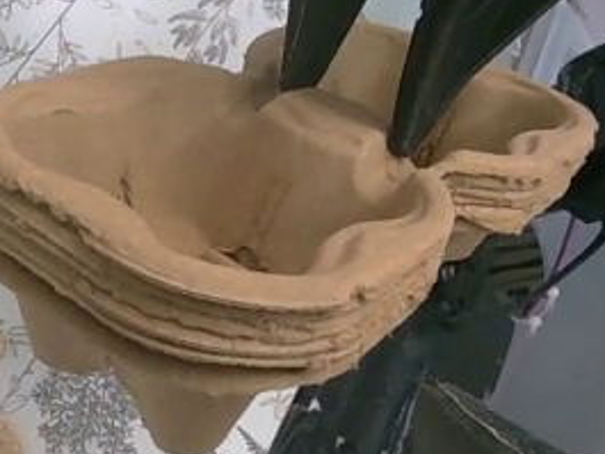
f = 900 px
[request] How far does the camera sit from the point at column 485, row 322? Reply in plain English.
[reply] The range from the camera to the point at column 485, row 322 is 595 mm.
[request] Can you measure the point at column 26, row 388 to the point at column 546, row 384? Reply in plain English.
[reply] The point at column 26, row 388 and the point at column 546, row 384 are 409 mm apart.
[request] Looking at this photo, what's the depth of the point at column 464, row 327? Reply in plain English.
[reply] The z-distance from the camera to the point at column 464, row 327 is 575 mm.
[request] Now find how far the point at column 464, row 327 is from the point at column 12, row 110. Reply in plain English.
[reply] The distance separating the point at column 12, row 110 and the point at column 464, row 327 is roughly 418 mm.
[request] What distance separates the point at column 546, row 384 from the camera? Reply in plain English.
[reply] Looking through the camera, the point at column 546, row 384 is about 634 mm away.
